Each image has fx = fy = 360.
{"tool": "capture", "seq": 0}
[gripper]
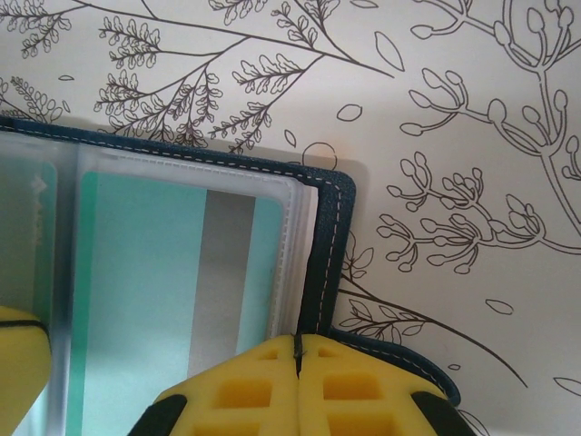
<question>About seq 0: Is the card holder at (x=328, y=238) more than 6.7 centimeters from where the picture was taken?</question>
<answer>Yes.</answer>
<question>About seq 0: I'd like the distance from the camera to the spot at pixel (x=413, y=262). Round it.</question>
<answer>9 centimeters.</answer>
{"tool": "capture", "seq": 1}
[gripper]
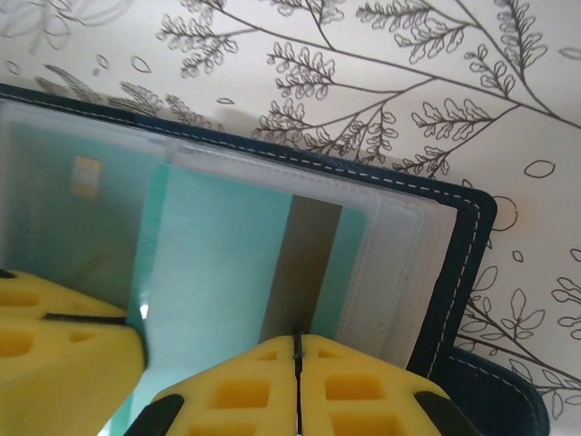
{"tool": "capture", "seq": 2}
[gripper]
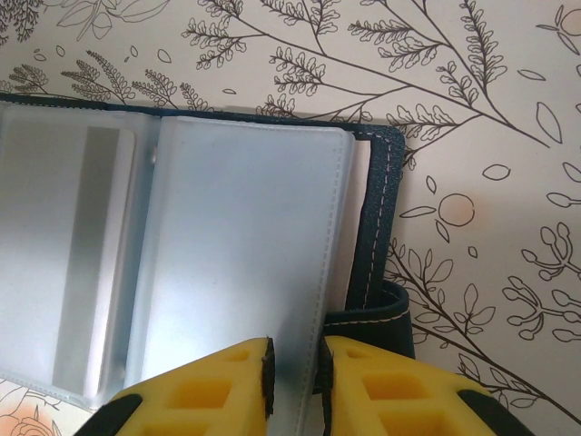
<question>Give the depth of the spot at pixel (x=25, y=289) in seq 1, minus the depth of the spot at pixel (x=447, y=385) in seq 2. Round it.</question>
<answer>3 centimeters.</answer>
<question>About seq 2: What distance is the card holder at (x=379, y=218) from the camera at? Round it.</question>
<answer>9 centimeters.</answer>
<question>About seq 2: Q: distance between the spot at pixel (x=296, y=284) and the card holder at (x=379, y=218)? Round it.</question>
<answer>3 centimeters.</answer>
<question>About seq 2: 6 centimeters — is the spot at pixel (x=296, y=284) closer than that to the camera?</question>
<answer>No.</answer>
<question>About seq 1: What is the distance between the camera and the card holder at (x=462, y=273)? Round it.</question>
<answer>9 centimeters.</answer>
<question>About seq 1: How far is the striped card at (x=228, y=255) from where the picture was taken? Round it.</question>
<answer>9 centimeters.</answer>
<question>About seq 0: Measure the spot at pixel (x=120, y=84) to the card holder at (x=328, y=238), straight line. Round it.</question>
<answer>7 centimeters.</answer>
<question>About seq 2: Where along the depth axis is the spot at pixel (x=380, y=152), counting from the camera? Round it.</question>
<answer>9 centimeters.</answer>
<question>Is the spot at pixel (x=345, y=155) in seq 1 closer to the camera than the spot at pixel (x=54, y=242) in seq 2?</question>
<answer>Yes.</answer>
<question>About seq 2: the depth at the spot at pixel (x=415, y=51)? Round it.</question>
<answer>10 centimeters.</answer>
